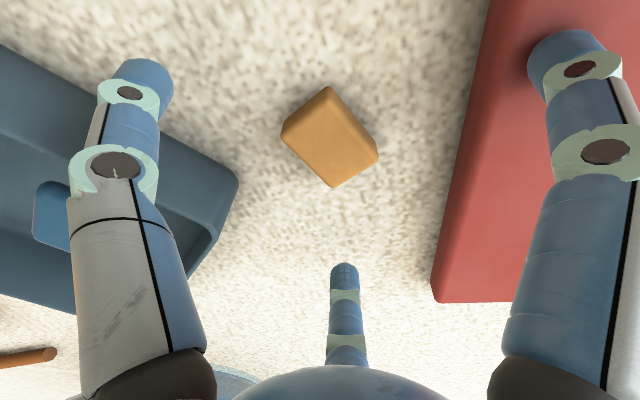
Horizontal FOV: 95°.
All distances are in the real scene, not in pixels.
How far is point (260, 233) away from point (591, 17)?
186mm

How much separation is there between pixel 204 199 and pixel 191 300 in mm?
86

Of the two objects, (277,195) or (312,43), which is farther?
(277,195)

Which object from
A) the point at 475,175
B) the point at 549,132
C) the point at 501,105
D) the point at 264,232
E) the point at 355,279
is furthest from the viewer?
the point at 264,232

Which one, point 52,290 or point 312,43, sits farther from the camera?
point 52,290

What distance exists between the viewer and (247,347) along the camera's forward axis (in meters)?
0.33

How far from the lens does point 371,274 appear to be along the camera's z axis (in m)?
0.23

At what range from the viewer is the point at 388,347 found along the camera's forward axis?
0.31m

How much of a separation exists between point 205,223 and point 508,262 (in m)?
0.17

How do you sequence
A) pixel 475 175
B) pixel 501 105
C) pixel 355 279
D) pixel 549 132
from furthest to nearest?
pixel 355 279 → pixel 475 175 → pixel 501 105 → pixel 549 132

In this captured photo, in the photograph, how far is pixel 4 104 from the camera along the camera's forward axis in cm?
11.1

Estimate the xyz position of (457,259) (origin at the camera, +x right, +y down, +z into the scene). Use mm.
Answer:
(83, 36, 178)

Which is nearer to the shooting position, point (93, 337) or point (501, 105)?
point (93, 337)

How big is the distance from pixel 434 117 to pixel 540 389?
0.12 meters

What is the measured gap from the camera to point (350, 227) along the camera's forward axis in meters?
0.20

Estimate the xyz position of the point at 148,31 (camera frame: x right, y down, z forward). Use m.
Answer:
(-0.071, -0.070, 0.123)

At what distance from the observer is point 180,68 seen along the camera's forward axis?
132 mm

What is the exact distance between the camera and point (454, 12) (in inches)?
4.49

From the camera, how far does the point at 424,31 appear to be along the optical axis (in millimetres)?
119

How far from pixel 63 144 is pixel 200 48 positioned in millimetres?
66

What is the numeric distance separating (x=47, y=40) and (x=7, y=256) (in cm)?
15.0

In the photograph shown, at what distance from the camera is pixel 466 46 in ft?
0.40

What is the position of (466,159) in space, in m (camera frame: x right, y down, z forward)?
(0.069, -0.019, 0.138)
